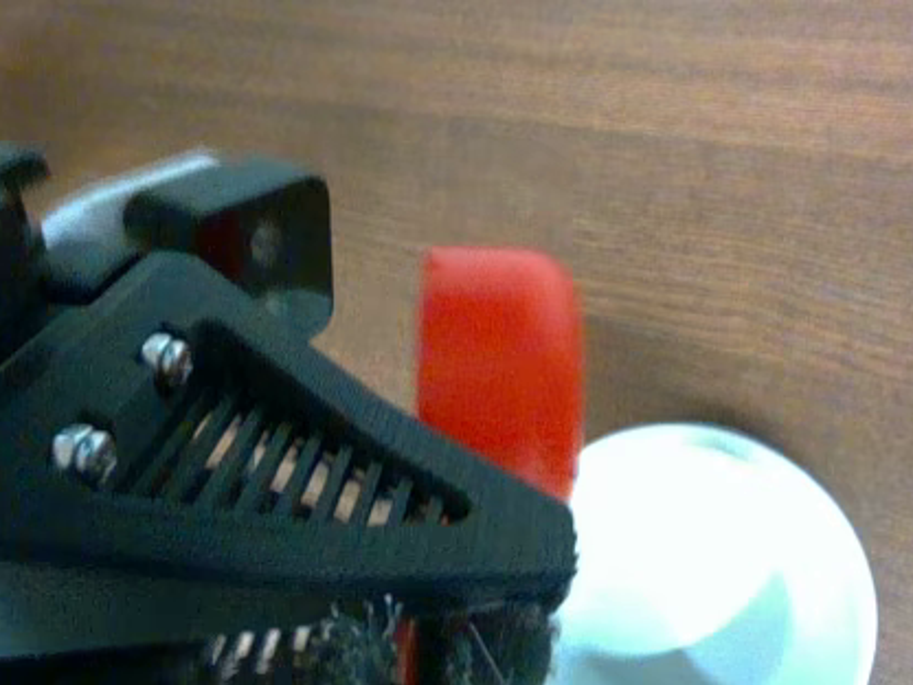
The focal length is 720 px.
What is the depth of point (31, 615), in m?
0.077
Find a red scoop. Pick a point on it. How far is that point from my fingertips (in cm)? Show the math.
Where the fingertips would meet: pixel (424, 655), depth ≈ 9.5 cm
Red scoop: pixel (499, 363), depth ≈ 12.1 cm
Ahead = object depth − fingertip depth = 12.1 − 9.5 = 2.6 cm
Right of the fingertips ≈ 1.3 cm
Down from the fingertips ≈ -4.0 cm
Straight-line distance = √(ahead² + right² + down²) = √(2.6² + 1.3² + (-4.0)²) = 4.9 cm
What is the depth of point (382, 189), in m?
0.432
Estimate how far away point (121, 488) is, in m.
0.089
